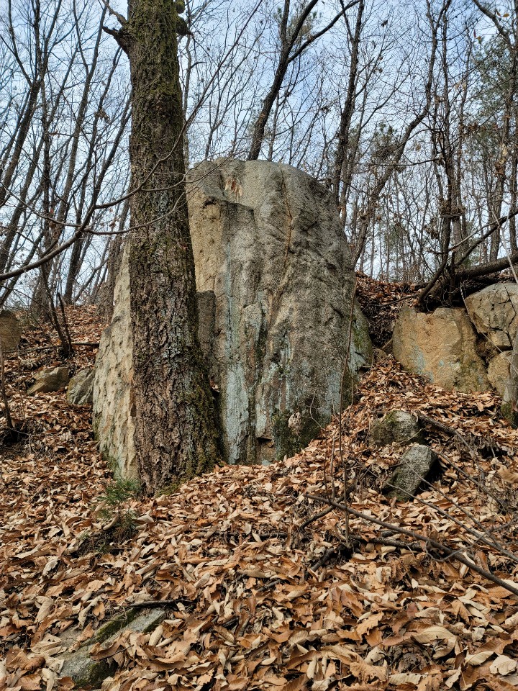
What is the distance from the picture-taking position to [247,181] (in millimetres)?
7098

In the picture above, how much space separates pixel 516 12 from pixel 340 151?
13.0ft

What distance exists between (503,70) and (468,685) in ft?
37.9

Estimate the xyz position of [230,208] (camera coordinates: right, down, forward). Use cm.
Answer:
(-41, -196, 666)

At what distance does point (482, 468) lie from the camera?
13.6 ft

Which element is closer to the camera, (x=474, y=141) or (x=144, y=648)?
(x=144, y=648)

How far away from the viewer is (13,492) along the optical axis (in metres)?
5.11

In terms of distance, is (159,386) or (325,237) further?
(325,237)

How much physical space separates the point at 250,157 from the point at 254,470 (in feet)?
26.0

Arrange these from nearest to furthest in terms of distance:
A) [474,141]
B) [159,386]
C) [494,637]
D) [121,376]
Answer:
[494,637] → [159,386] → [121,376] → [474,141]

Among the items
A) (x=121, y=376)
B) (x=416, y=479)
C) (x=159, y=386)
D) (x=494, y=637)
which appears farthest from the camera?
(x=121, y=376)

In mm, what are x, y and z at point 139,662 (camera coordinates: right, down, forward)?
(-695, 1839, 2697)

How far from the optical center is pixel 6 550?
3.93 meters

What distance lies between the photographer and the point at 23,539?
4.11m

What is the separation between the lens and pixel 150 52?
18.3 feet

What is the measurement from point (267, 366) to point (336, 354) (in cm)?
98

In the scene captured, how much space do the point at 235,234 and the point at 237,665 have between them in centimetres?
516

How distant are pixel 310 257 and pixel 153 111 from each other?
8.82 ft

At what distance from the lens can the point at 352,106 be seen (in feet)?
35.8

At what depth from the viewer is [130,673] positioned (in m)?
2.65

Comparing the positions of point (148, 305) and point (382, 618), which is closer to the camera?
point (382, 618)

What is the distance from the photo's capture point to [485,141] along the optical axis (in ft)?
36.5

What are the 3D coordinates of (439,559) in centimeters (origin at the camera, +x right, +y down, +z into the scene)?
(115, 137, 297)
